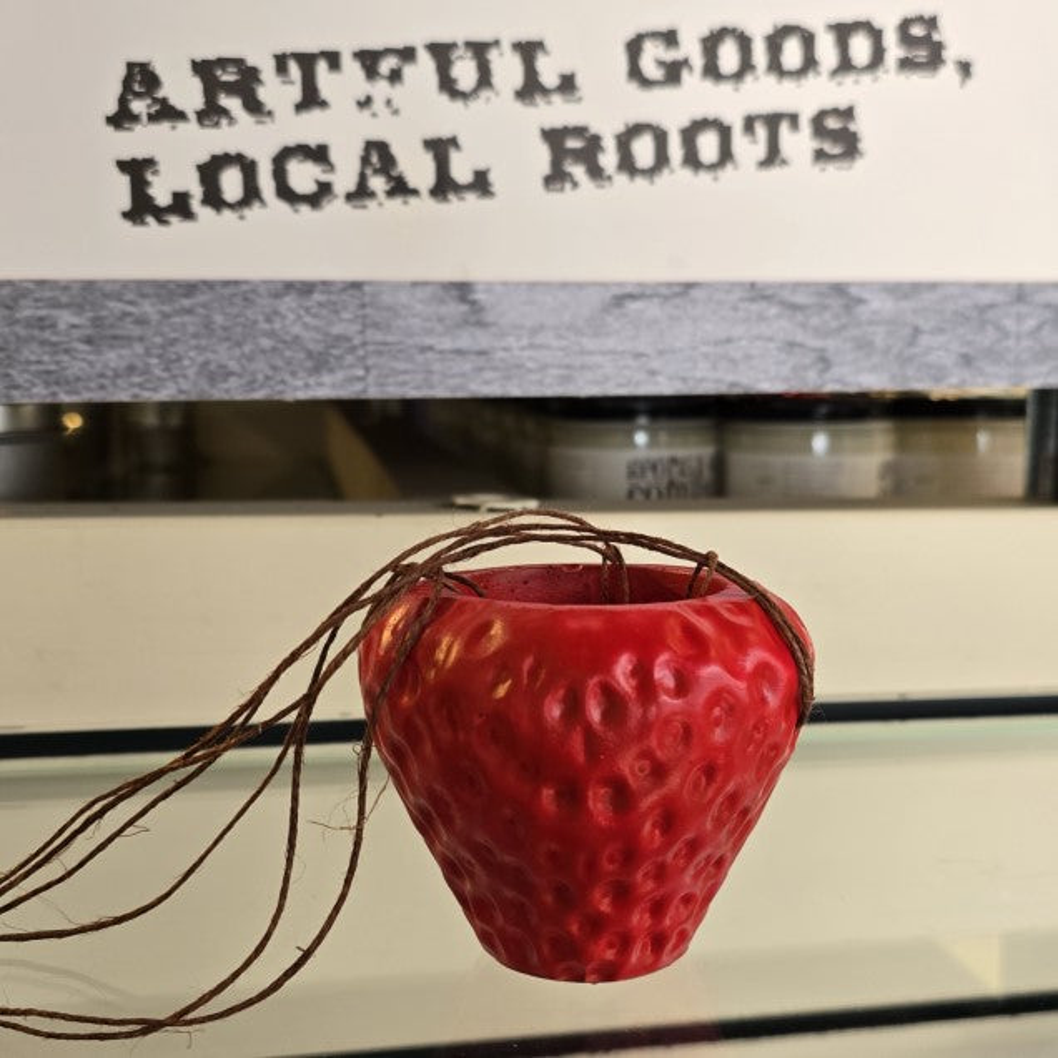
> Is it the jar lid at (631,408) or the strawberry planter at (583,752) that's closer to the camera?
The strawberry planter
> What depth would a depth sensor at the camera report for pixel (1032,809)? (in centimetres)
~63.4 centimeters
> Camera-to-planter rim range? (in centimetres)
~53.2 centimeters
> I need the actual distance from the planter rim at (586,569) to the jar lid at (631,408), not the on-screen one. (in centimetres)
~31.7 centimeters
